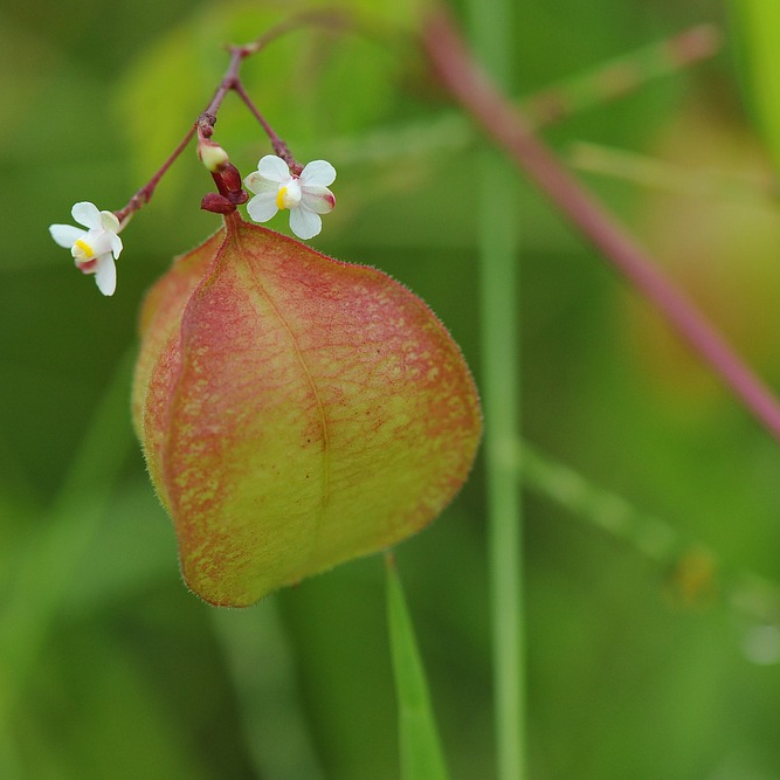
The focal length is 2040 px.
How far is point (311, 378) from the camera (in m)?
0.166
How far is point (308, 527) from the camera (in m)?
0.174
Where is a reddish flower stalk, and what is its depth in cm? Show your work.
Pixel: (208, 128)
Edges: (124, 223), (303, 14)
Span in the image = sqrt((303 - 124)**2 + (223 - 14)**2) = 275 px
Real span ~ 2.3 cm
Depth = focal length * real span / span in the image = 2040 * 2.3 / 275 = 17.1 cm
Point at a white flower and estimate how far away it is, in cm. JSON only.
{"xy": [92, 243], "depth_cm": 17.0}
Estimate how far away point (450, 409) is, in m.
0.172
